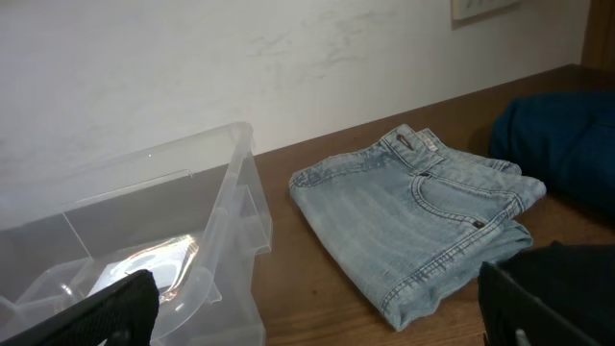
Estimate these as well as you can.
- L/R offset from the gripper to the jeans at pixel column 410, row 203: Right 4.4 inches
- measured depth of the jeans at pixel column 410, row 203: 13.2 inches
- the container at pixel column 160, row 210 horizontal side vs hand: Left
- jaw tips to the container at pixel column 160, row 210 forward along the tool axis: 11.8 inches
